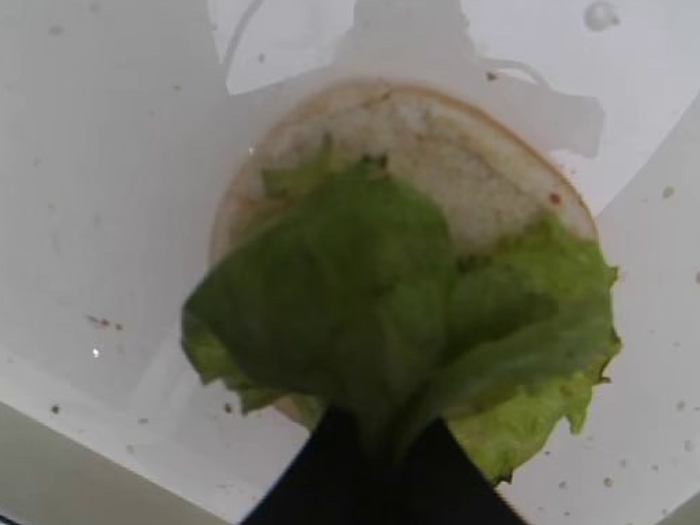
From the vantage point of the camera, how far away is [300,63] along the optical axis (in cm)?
14.7

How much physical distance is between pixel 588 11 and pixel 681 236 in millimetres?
58

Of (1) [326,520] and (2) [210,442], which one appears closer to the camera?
(1) [326,520]

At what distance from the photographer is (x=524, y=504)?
20.1 centimetres

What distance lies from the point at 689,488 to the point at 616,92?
4.76 inches

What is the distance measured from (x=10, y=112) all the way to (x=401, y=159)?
0.089 metres

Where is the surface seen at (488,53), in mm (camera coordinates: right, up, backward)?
(30, 45, -143)

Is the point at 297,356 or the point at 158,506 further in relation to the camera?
the point at 158,506

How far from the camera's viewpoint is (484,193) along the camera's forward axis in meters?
0.144

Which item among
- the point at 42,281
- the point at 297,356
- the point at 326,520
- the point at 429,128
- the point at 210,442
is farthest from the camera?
the point at 210,442

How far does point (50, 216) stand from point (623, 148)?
5.34 inches

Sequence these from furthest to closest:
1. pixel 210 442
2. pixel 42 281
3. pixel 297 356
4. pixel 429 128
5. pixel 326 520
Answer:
1. pixel 210 442
2. pixel 42 281
3. pixel 429 128
4. pixel 297 356
5. pixel 326 520

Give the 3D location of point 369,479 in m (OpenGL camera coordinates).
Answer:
(0.003, -0.031, -0.098)

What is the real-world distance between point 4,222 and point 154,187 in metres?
0.039

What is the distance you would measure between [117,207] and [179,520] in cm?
9.7

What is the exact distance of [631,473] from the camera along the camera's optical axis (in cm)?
19.2

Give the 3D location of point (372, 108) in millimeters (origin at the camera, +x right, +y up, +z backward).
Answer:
(5, 33, -144)

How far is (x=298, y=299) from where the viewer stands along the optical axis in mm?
100

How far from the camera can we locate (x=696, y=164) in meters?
0.150

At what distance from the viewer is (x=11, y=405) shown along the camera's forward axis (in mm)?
196

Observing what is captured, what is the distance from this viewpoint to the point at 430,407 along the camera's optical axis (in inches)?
3.84

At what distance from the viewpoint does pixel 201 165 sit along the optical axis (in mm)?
159
